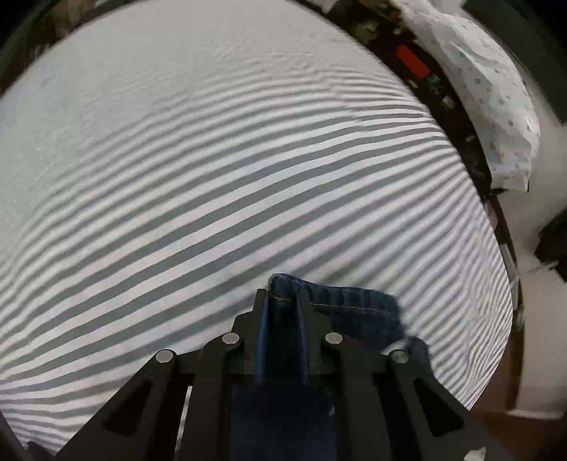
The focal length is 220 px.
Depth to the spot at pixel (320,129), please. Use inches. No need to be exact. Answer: roughly 8 inches
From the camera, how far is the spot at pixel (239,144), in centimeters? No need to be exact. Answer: roughly 19 centimeters
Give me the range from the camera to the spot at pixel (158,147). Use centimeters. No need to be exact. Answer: roughly 17 centimeters
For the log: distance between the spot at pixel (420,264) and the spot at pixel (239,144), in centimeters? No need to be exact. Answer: roughly 22 centimeters
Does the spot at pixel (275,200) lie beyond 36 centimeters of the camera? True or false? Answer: false
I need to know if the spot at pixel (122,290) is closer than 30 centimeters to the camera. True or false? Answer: true
